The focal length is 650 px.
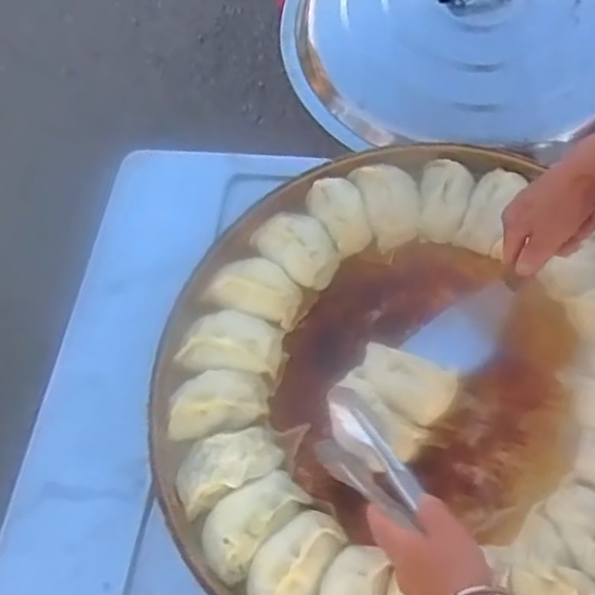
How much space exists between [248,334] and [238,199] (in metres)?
0.233

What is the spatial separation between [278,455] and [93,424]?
244 mm

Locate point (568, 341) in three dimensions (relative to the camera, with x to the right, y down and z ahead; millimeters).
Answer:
(293, 48, 658)

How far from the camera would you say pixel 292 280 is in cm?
75.0

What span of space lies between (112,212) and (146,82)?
1272mm

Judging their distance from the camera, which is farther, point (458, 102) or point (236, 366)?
point (458, 102)

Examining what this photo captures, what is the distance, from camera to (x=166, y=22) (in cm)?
202.7

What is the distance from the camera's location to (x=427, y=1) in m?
0.870

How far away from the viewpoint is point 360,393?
0.663 meters

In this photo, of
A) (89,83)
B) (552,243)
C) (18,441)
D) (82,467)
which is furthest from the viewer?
(89,83)

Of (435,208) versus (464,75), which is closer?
(435,208)

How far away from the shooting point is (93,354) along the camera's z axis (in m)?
0.846

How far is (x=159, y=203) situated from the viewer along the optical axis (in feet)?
2.946

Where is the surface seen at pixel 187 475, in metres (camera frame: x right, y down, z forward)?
(-0.105, 0.180, 0.694)

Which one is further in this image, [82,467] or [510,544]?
[82,467]

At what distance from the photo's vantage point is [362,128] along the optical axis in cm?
87.5

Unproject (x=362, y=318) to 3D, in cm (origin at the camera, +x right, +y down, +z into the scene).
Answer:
(7.7, 2.4, 74.7)

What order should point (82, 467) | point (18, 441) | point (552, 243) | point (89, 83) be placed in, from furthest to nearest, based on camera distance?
point (89, 83)
point (18, 441)
point (82, 467)
point (552, 243)

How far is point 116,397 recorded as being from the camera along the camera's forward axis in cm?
82.3

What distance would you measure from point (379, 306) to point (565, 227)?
10.43 inches

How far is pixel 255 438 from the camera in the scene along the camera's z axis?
685mm

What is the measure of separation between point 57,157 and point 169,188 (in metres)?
1.355

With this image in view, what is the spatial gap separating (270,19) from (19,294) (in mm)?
1013
